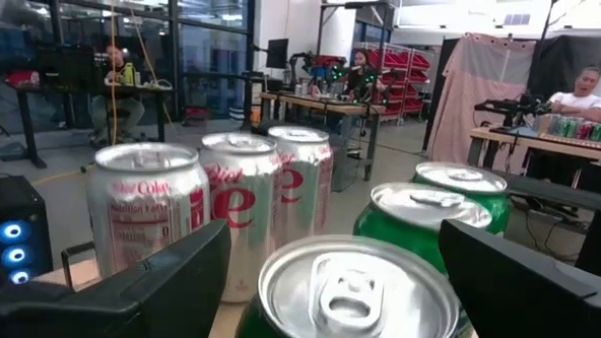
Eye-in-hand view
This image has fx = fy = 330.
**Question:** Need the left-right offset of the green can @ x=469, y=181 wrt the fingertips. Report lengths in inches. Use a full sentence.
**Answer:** For the fingers to line up with the green can @ x=469, y=181, the hand should shift 3.3 inches to the right.

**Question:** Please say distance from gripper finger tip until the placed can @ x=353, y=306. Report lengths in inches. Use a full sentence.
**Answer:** The placed can @ x=353, y=306 is located 1.1 inches from the end effector's fingertips.

